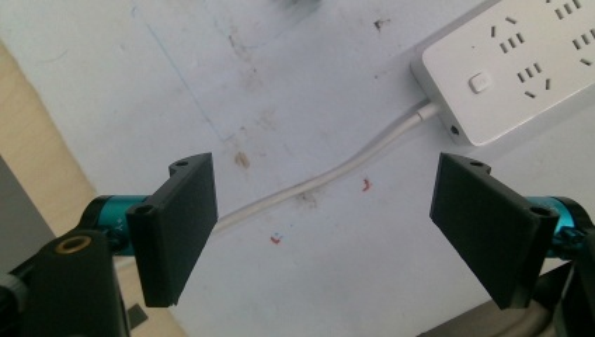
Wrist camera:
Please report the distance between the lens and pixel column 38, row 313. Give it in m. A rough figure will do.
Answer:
0.05
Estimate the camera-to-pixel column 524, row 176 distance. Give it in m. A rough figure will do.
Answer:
0.25
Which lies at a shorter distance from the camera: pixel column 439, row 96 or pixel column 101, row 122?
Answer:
pixel column 439, row 96
